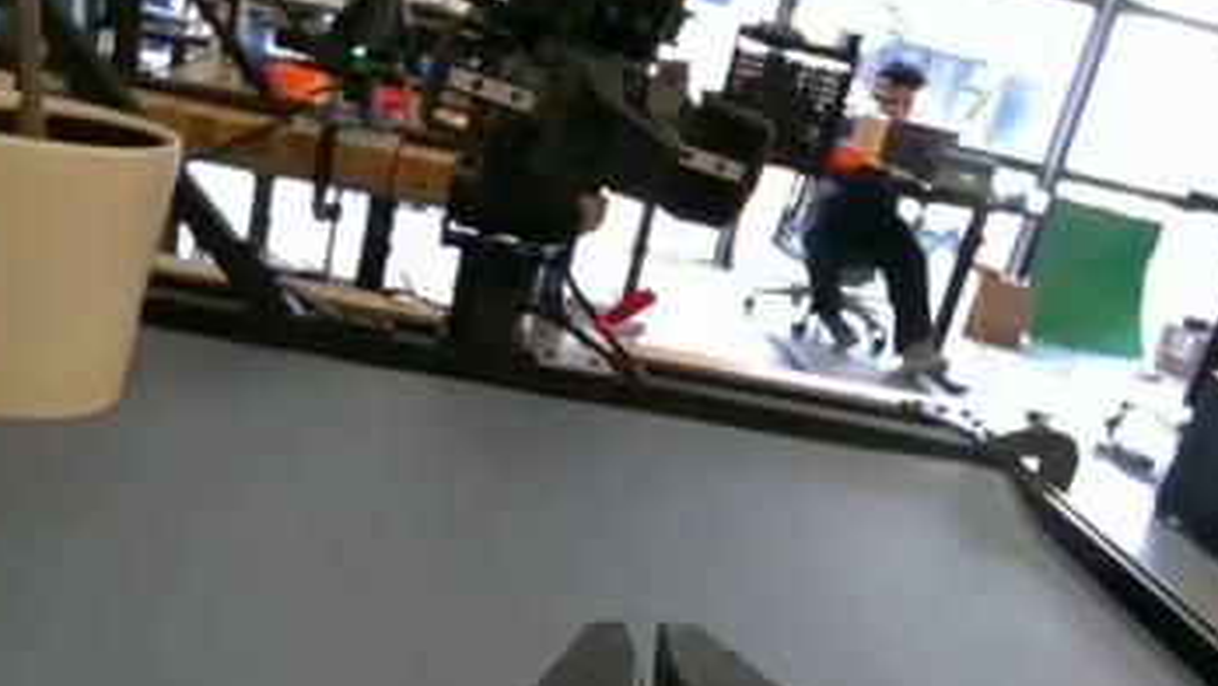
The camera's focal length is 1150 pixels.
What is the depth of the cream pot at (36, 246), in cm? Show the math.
Physical size ≈ 13.4 cm
Edge pixels: (7, 418), (29, 139)
Size in pixels = √((29 - 7)² + (418 - 139)²) = 280 px
Distance from the camera = focal length · physical size / size in pixels = 1150 · 13.4 / 280 = 55.0 cm
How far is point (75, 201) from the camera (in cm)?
51.9
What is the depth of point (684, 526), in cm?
60.5
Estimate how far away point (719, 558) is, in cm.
57.5
